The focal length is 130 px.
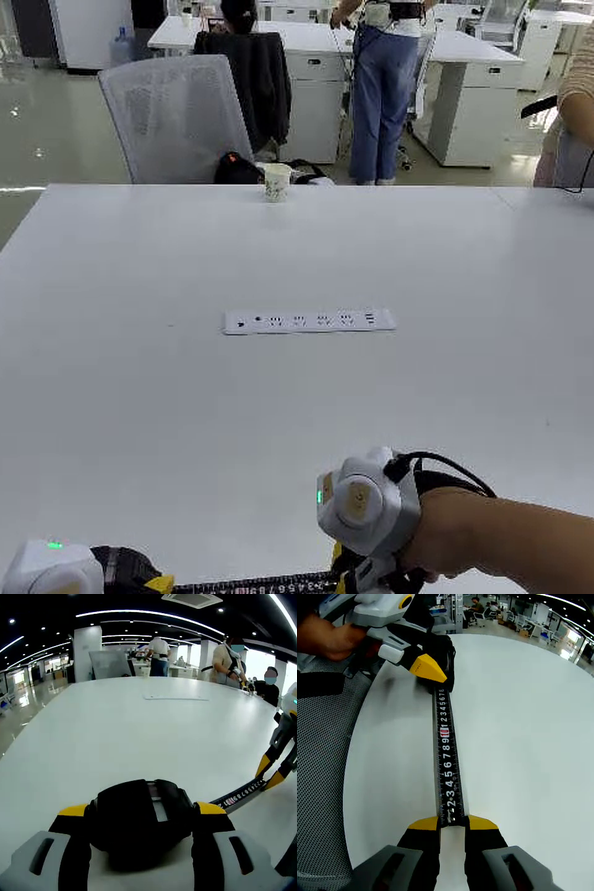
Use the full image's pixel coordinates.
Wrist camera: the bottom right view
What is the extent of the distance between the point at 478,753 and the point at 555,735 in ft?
0.46

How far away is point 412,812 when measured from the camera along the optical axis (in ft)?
0.41

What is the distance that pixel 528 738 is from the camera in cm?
15.5

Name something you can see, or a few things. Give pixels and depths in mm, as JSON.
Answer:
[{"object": "blade", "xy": [446, 761], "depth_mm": 128}]

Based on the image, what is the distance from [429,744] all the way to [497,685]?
156mm

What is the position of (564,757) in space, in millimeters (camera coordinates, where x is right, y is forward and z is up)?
(180, 137, -19)

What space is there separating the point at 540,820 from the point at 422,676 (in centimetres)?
24.2

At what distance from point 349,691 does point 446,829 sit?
12.18 inches

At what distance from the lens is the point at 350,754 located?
6.56 inches

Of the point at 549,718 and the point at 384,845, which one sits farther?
the point at 549,718

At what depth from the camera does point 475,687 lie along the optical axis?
7.94 inches

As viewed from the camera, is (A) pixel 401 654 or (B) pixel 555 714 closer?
(A) pixel 401 654

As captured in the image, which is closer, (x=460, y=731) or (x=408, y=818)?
(x=408, y=818)

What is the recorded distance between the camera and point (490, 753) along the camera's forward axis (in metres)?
0.15

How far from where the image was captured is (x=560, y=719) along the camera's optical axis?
0.545ft

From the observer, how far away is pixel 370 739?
0.17 metres

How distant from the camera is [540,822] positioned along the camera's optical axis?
0.10 metres

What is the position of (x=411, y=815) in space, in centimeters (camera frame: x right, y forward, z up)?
(-3.8, 12.5, -8.0)
